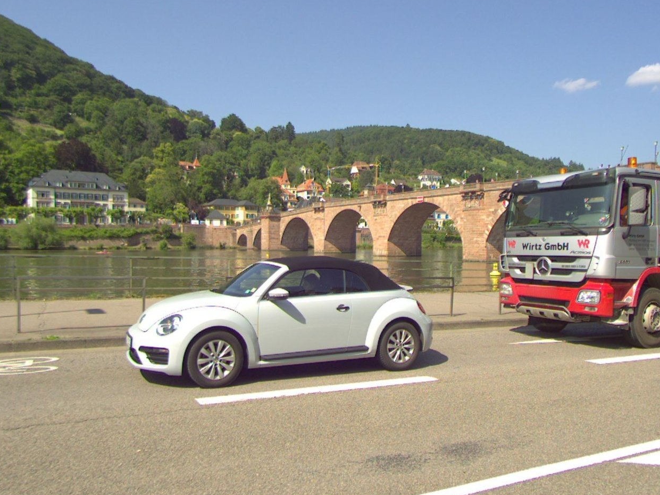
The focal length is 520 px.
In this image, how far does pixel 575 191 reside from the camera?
11.4m

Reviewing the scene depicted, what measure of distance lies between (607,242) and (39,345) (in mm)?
9313

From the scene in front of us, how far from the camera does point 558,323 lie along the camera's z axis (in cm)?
1153

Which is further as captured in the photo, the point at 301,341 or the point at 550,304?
the point at 550,304

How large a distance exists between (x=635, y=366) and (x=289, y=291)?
4.95m

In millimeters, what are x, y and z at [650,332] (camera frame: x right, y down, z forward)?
(5704, 1455, 9500)

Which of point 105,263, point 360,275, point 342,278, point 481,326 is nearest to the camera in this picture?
point 360,275

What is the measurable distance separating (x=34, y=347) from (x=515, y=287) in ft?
28.0

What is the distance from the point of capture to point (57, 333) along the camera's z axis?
26.8 ft

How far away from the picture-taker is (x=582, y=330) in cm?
1092

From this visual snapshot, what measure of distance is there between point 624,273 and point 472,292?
28.1ft

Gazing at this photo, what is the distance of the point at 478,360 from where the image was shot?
305 inches

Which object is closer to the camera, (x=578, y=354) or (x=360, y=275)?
(x=360, y=275)

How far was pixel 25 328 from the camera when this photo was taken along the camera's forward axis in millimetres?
8463

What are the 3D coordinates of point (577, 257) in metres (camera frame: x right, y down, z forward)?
(4.26, 0.17, 9.18)

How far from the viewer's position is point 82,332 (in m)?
8.35

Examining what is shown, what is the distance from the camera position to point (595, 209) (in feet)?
31.0

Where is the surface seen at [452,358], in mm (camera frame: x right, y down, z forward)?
(1799, 1566, 7758)

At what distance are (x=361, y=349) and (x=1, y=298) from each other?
9660 mm

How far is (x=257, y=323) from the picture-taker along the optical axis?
621 centimetres

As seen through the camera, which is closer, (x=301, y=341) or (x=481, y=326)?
(x=301, y=341)

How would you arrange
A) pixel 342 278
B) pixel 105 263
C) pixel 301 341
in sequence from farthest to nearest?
1. pixel 105 263
2. pixel 342 278
3. pixel 301 341

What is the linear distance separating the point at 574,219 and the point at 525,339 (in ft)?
7.30
